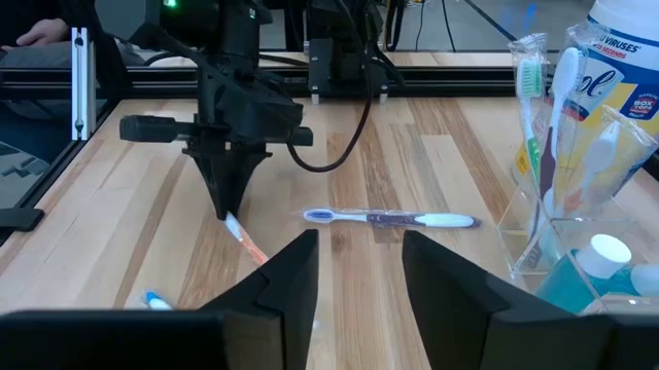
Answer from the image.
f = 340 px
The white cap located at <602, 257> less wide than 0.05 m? yes
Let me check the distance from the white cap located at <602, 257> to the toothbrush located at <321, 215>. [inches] about 9.0 in
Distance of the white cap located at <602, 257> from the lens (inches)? about 8.3 in
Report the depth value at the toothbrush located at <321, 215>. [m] about 0.350 m
